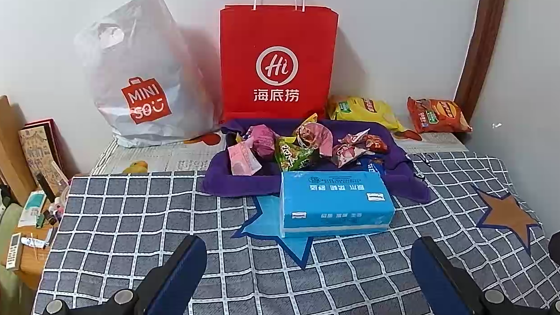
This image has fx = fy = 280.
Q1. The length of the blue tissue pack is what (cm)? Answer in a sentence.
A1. I'd guess 15.4 cm.

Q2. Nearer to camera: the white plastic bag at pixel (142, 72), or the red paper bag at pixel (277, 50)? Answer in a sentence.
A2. I'd say the white plastic bag.

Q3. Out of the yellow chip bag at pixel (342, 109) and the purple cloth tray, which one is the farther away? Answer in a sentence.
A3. I'd go with the yellow chip bag.

